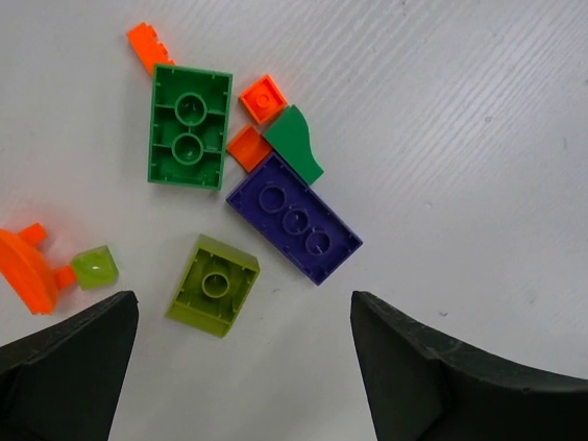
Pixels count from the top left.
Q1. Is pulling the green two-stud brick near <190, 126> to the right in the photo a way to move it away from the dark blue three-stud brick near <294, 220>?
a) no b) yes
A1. a

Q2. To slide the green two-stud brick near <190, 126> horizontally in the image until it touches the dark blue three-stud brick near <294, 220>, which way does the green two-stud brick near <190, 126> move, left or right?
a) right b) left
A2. a

